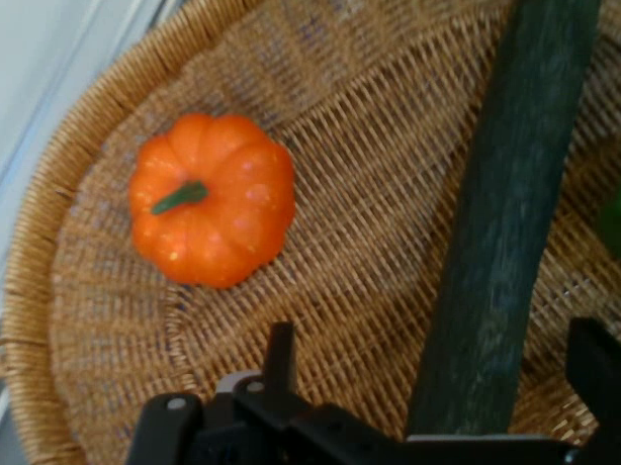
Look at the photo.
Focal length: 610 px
the orange pumpkin at [213, 199] distance from pixel [145, 83]	0.066 metres
estimated depth of pixel [148, 293]	0.311 metres
pixel [450, 321] distance from viewpoint	0.241 metres
the orange pumpkin at [213, 199] depth estimate	0.267 metres
pixel [145, 83] camera depth	0.284 metres
pixel [321, 378] depth value	0.290 metres
measured depth of pixel [469, 65]	0.304 metres
